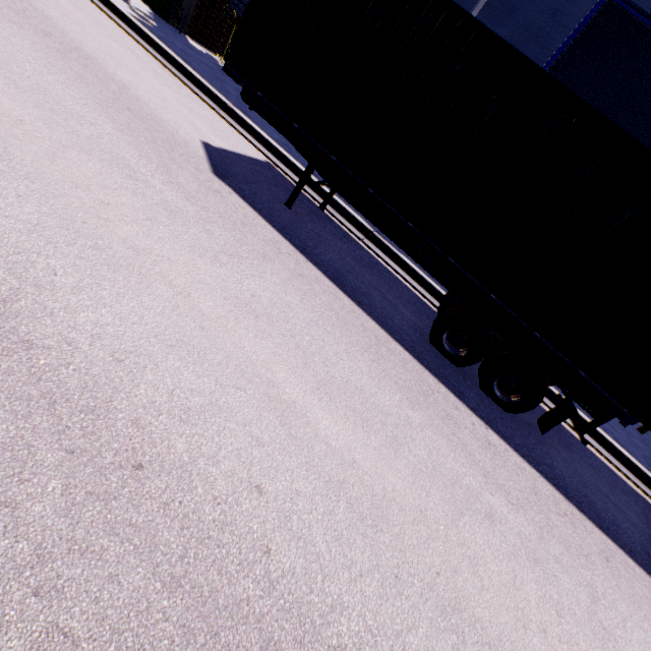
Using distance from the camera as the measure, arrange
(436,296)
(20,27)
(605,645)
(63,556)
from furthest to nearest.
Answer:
(436,296) > (20,27) > (605,645) > (63,556)

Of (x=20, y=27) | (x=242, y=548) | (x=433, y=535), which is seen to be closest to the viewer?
(x=242, y=548)

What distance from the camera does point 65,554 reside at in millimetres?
1261

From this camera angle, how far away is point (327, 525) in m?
2.01

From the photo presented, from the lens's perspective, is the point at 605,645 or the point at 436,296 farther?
the point at 436,296

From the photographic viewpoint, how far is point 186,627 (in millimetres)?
1319

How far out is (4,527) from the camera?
3.99ft

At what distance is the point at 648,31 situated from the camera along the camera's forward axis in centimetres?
855

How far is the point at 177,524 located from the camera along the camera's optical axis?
155 cm

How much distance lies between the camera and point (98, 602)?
1224 millimetres

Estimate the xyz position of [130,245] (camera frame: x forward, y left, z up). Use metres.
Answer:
(2.75, 1.64, 0.67)

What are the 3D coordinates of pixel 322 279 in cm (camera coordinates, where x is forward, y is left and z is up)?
(470, 4, 67)

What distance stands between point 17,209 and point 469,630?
13.7 feet

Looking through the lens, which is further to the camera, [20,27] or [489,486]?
[20,27]

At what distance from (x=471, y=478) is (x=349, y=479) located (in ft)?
5.57

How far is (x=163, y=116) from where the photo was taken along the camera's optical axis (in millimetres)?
5562

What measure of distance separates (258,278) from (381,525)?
2.62 metres

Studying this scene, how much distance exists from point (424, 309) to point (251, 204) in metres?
3.95

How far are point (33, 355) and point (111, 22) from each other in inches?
431

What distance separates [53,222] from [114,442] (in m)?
1.84

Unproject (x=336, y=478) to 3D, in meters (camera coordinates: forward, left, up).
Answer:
(2.30, -0.08, -1.08)

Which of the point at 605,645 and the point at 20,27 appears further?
the point at 20,27

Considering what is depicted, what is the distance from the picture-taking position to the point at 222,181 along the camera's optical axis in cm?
506
